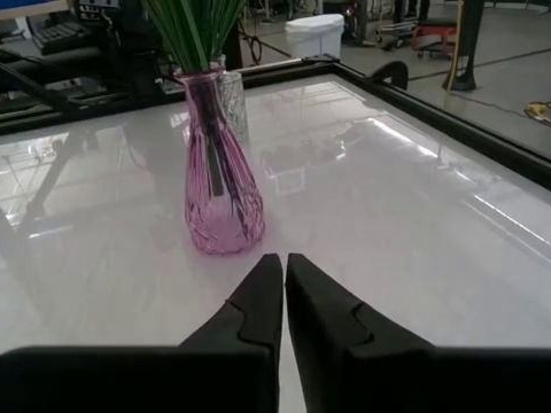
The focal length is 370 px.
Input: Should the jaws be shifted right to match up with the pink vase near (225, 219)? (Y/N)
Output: N
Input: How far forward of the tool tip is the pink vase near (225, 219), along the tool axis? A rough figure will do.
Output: roughly 19cm
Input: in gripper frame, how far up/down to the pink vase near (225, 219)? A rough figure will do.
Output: down 6cm
